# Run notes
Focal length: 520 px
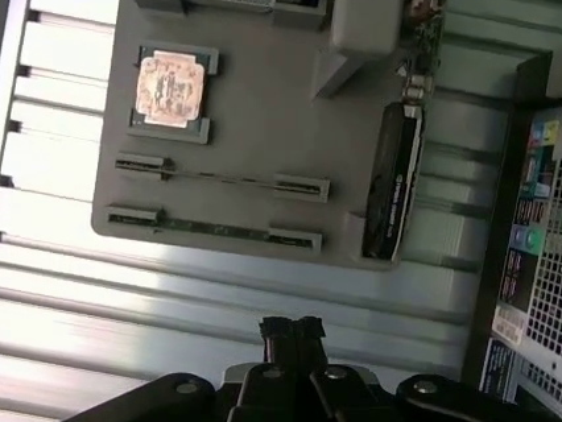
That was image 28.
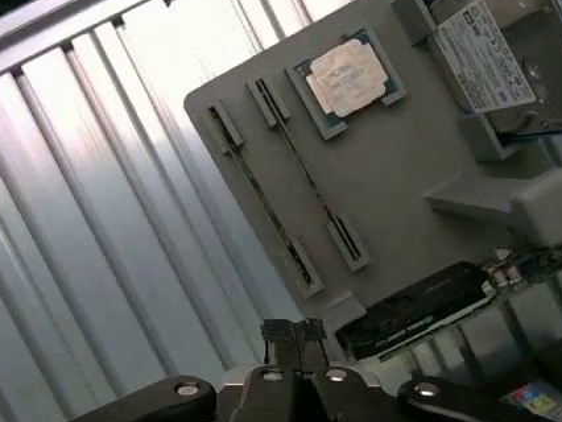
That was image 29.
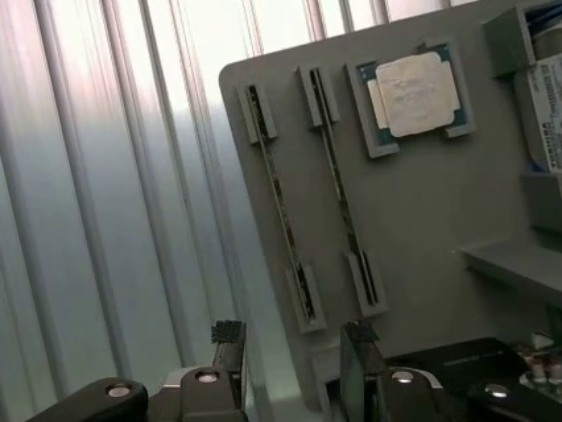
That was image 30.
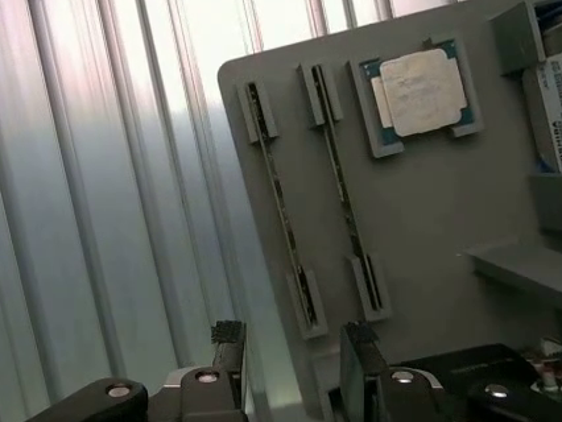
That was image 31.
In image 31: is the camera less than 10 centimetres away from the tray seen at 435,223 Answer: No
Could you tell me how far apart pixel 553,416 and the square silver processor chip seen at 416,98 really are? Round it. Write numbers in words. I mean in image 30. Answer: Twenty-three centimetres
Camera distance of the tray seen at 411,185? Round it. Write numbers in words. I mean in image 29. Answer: Thirty-seven centimetres
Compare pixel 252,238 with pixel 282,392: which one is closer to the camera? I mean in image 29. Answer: Pixel 282,392
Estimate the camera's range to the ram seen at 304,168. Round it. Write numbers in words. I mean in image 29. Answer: Thirty-five centimetres
